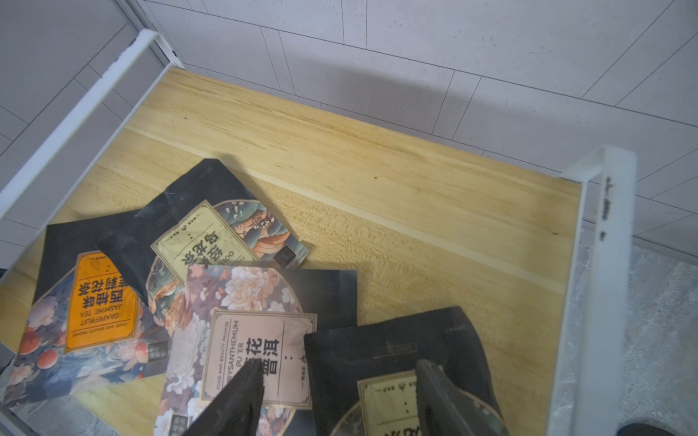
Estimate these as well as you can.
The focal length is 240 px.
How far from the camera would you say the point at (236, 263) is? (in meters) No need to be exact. Maybe 0.13 m.
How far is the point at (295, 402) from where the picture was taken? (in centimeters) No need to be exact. Around 11 cm.
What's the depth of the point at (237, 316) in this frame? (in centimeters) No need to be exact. The depth is 12 cm.
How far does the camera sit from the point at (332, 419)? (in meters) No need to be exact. Maybe 0.10 m.
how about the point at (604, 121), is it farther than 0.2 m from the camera yes
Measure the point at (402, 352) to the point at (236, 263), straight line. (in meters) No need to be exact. Around 0.09 m, point to point.
